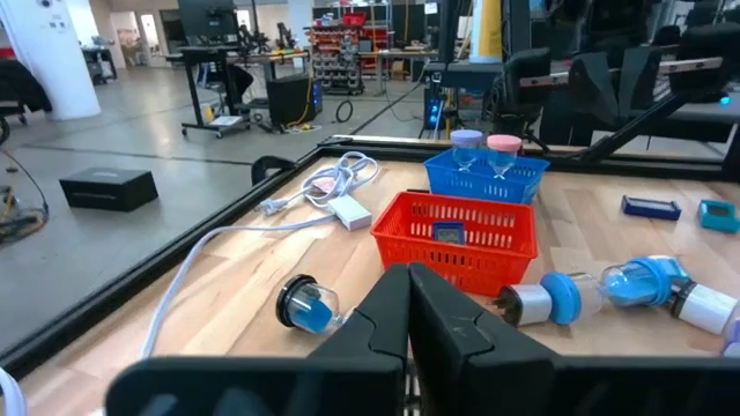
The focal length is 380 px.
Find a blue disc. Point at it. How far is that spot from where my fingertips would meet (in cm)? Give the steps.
Where the fingertips would meet: pixel (408, 277), depth ~ 11.0 cm
Blue disc: pixel (559, 284), depth ~ 31.2 cm
Forward = object depth - fingertip depth = 31.2 - 11.0 = 20.2 cm
Right of the fingertips ~ 14.6 cm
Down from the fingertips ~ 4.2 cm
Straight-line distance = sqrt(forward**2 + right**2 + down**2) = sqrt(20.2**2 + 14.6**2 + 4.2**2) = 25.3 cm
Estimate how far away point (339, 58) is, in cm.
500.4
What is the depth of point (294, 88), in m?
4.367
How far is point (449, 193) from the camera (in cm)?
53.7
